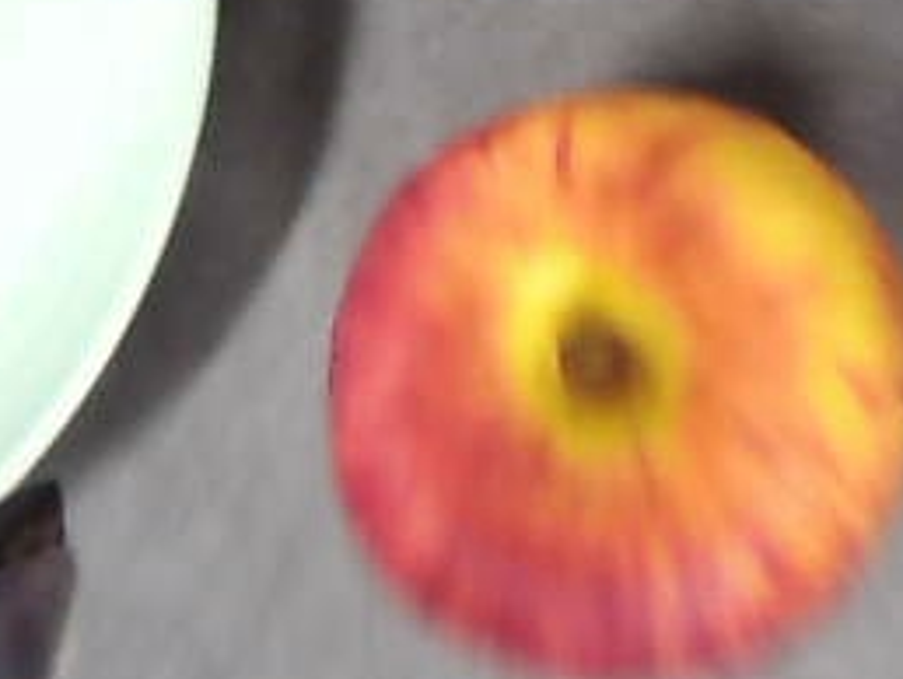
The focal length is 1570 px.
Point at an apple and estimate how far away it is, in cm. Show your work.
Location: (628, 376)
Opposite edges: (526, 664), (730, 105)
Span in pixels = √((730 − 526)² + (664 − 105)²) = 595 px
Actual span ≈ 6.8 cm
Distance = focal length × actual span / span in pixels = 1570 × 6.8 / 595 = 17.9 cm
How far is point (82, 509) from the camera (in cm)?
24.2
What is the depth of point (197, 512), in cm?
24.0
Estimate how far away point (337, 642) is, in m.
0.237
